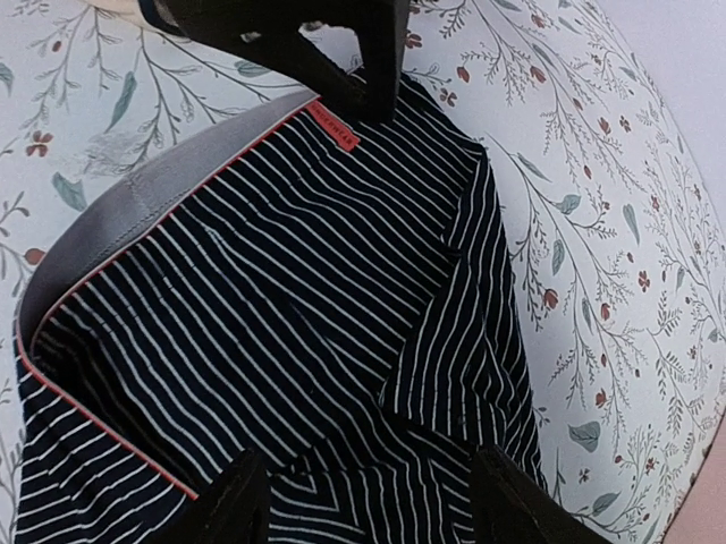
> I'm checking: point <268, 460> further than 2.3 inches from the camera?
yes
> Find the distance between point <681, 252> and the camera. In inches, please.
The camera is 10.5 inches from point <681, 252>.
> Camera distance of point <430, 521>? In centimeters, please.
Around 14.6 centimeters.
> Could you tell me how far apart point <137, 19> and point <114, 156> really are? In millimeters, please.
Roughly 87 millimeters.
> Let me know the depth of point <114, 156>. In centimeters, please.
Estimated at 14.0 centimeters.
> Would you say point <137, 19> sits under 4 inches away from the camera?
no
